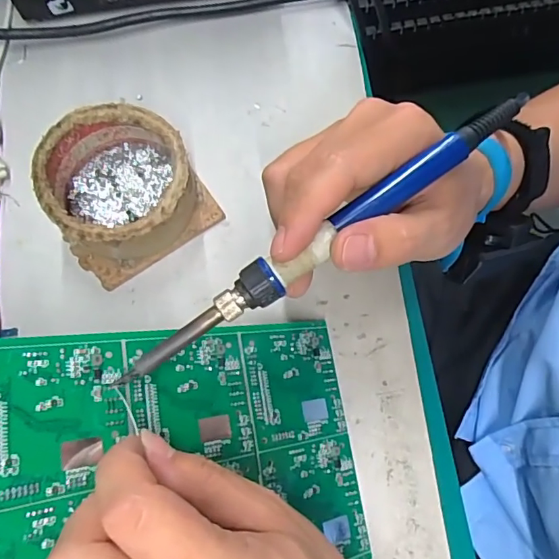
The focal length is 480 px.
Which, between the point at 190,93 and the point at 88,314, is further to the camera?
the point at 190,93

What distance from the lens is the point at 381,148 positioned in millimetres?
202

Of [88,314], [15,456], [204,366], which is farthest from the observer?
[88,314]

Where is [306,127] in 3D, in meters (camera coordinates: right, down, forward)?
(0.018, -0.102, 0.324)

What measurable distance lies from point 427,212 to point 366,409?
124 mm

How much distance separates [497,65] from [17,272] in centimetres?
60.4

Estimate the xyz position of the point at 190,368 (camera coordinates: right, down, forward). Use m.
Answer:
(-0.043, 0.043, 0.234)

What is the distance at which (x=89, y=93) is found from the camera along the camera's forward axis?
0.33 m

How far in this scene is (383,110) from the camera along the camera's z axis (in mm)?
216

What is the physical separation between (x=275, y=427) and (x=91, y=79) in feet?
0.86

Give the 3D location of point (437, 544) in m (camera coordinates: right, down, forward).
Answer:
(0.085, 0.142, 0.258)

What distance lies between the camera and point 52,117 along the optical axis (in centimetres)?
32.9

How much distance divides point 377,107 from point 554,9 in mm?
459

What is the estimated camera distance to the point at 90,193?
301mm

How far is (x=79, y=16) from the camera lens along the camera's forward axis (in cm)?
34.2

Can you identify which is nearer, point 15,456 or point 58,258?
point 15,456

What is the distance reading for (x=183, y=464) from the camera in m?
0.19

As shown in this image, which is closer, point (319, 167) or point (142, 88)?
point (319, 167)

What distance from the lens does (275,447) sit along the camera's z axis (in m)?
0.24

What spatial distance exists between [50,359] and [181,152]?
5.22 inches

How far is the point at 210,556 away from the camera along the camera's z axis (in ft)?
0.50

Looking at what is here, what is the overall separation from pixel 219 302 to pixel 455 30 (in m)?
0.48

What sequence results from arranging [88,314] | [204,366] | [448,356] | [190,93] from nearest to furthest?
[204,366]
[88,314]
[190,93]
[448,356]
